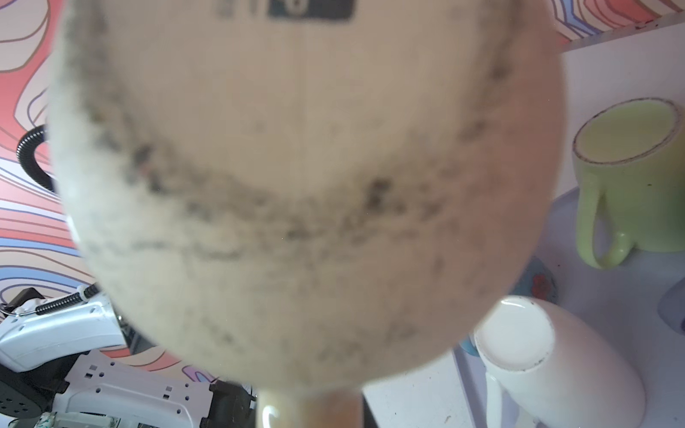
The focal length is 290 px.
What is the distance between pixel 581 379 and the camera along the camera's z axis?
209 mm

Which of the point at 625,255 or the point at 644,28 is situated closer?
the point at 625,255

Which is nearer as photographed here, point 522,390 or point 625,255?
point 522,390

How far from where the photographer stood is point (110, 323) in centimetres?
26.6

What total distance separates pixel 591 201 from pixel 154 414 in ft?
1.76

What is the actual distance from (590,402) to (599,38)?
1.566ft

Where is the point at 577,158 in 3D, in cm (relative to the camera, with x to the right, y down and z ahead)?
(18.7, -4.2, 25.9)

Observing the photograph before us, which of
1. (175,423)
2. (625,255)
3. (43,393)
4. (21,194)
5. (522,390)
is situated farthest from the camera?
(21,194)

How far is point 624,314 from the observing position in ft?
0.90

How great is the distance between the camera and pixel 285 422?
6.3 cm

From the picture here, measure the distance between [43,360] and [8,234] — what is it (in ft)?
1.44

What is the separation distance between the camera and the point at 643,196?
240 millimetres

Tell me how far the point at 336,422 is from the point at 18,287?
2.817 feet

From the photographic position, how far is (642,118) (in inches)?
9.40

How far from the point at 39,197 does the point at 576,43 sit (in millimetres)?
1011

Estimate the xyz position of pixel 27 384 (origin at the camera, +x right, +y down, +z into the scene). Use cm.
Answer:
(-36.8, 18.7, 29.1)

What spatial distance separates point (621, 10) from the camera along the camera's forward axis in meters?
0.44

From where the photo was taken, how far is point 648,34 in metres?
0.40

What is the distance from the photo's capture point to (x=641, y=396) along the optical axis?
0.788ft

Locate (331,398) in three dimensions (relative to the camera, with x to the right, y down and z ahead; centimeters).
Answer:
(-0.3, 3.9, 6.5)

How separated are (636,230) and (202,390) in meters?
0.53

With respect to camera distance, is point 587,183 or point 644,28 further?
point 644,28

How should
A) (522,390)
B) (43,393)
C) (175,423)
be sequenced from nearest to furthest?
(522,390) → (43,393) → (175,423)
